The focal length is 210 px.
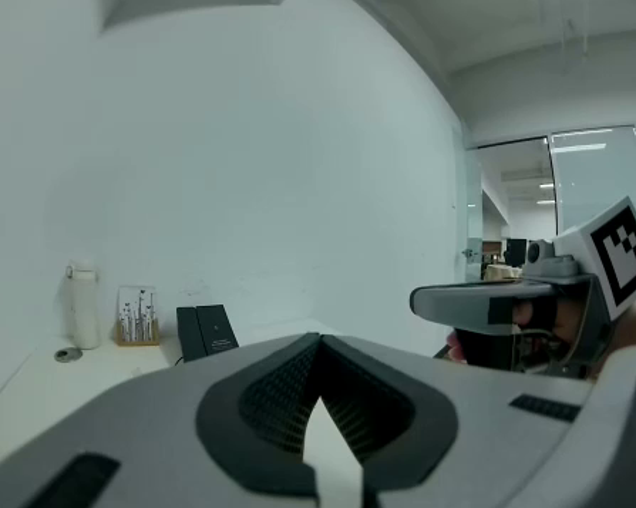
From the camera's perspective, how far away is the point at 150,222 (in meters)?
0.450

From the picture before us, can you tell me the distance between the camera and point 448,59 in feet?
5.722

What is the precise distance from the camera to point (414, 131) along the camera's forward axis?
1202mm

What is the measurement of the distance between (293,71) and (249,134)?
13.80 inches

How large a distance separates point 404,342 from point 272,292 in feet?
3.118

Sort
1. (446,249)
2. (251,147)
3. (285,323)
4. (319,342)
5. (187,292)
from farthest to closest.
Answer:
(446,249) > (285,323) > (251,147) > (187,292) > (319,342)

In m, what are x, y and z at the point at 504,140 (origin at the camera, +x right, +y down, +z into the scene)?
(2.110, -1.236, 1.756)

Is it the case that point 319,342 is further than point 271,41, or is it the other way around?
point 271,41

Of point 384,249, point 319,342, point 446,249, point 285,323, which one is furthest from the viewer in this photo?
point 446,249

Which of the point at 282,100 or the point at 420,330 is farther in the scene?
the point at 420,330

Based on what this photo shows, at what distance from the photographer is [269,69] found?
23.16 inches

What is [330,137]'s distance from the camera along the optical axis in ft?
2.549

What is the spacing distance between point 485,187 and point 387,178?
10.220 ft

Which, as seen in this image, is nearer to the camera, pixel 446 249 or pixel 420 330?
pixel 420 330

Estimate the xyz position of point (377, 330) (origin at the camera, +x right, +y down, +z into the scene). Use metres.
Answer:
(0.295, 0.386, 1.028)

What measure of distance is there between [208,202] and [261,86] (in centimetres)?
43.7

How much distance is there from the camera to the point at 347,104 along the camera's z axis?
825 millimetres

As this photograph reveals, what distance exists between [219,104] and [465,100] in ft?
9.608

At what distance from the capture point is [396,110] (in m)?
1.065

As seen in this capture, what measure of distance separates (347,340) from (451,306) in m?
0.082

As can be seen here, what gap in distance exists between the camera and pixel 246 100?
0.559 metres

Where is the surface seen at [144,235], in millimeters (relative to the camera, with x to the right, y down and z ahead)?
(-427, -38, 444)

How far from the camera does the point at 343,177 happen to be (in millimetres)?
830
